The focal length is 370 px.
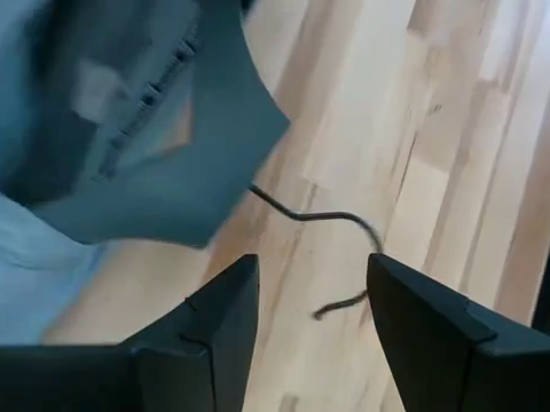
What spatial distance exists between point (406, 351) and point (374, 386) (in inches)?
10.07

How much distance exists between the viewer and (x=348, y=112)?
12.06 inches

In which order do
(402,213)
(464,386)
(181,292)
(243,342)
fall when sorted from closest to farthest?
1. (464,386)
2. (243,342)
3. (181,292)
4. (402,213)

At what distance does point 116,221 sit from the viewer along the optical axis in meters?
0.171

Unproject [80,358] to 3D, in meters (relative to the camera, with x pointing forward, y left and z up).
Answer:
(0.035, 0.018, -0.014)

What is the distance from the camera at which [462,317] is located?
0.066 m

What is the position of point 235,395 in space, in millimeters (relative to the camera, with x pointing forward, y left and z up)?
(75, 8, -39)

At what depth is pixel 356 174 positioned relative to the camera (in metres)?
0.306

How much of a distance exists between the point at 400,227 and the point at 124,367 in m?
0.306

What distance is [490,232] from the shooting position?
1.127 ft

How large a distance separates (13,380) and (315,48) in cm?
30.7

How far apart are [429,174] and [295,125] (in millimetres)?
131

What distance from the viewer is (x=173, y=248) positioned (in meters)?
0.262

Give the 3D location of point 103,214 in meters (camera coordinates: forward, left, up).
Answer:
(0.169, 0.078, -0.004)

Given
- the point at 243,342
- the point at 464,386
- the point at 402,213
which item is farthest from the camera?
the point at 402,213

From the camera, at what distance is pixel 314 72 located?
0.981ft

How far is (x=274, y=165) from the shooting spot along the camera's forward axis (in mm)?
286

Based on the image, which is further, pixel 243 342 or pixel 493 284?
pixel 493 284

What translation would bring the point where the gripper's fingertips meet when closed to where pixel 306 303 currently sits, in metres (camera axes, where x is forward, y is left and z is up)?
(0.179, -0.012, -0.056)

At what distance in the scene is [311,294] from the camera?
11.40 inches

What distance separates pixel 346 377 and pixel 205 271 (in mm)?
143

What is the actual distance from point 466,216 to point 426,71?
0.137 m

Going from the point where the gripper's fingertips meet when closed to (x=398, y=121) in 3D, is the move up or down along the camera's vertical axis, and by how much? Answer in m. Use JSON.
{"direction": "up", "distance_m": 0.093}

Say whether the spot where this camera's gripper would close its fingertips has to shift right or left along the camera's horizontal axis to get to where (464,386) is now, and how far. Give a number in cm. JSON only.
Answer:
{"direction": "right", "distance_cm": 1.9}

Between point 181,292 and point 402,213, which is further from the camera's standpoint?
point 402,213

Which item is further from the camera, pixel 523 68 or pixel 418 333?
pixel 523 68

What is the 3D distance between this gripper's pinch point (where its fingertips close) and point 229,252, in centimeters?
17.1
